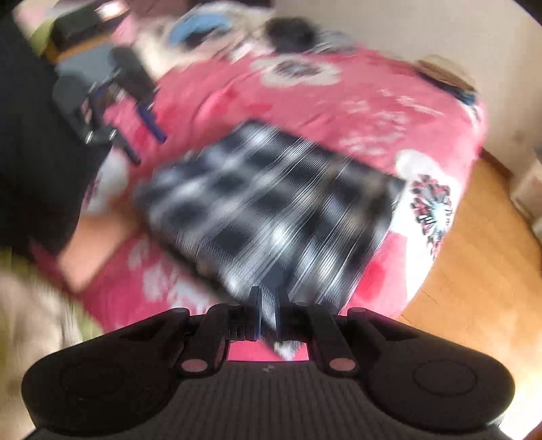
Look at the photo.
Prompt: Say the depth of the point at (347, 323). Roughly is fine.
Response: Maybe 0.08 meters.

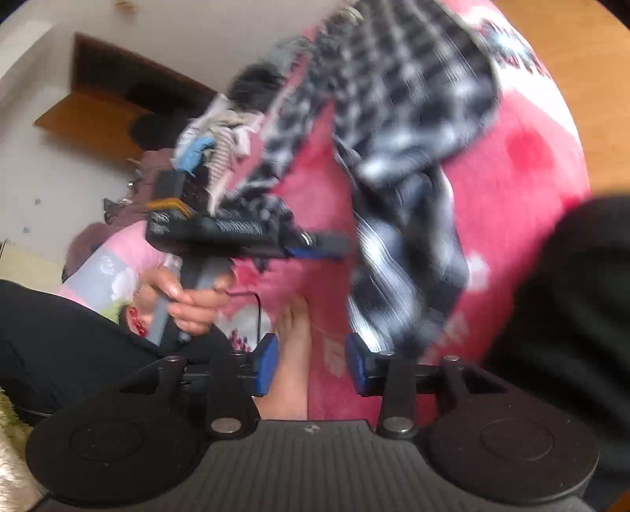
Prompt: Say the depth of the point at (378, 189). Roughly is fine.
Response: Maybe 0.27 meters.

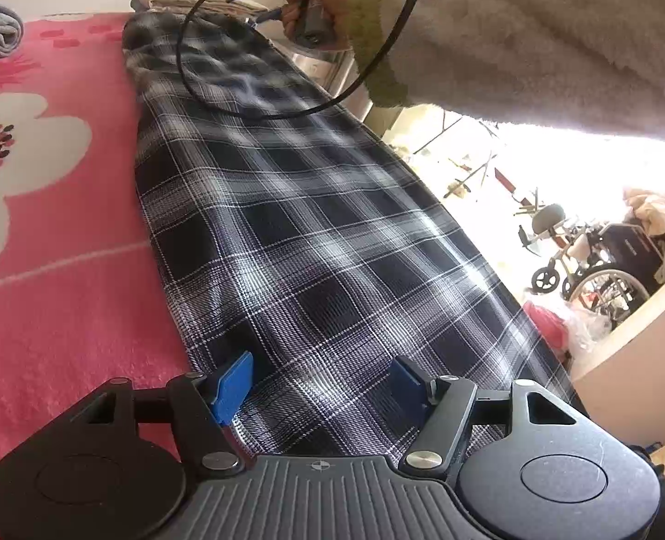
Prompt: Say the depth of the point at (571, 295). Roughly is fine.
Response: Maybe 1.36 meters.

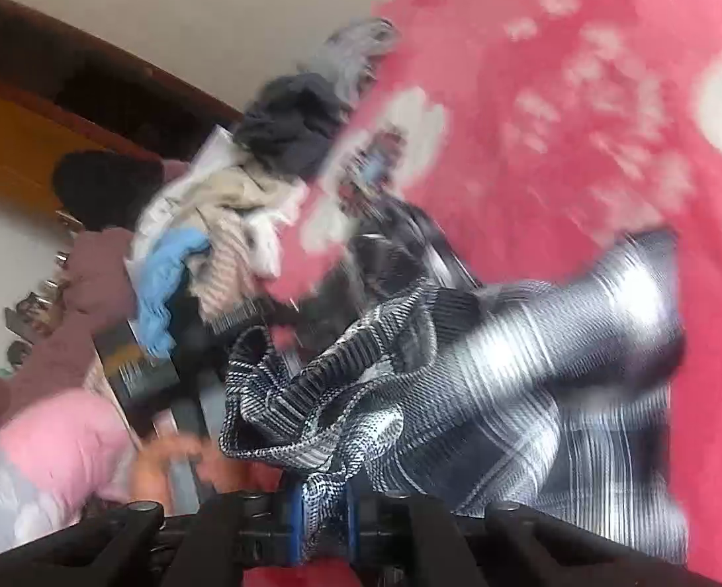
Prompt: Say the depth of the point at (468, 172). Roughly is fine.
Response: Maybe 0.41 meters.

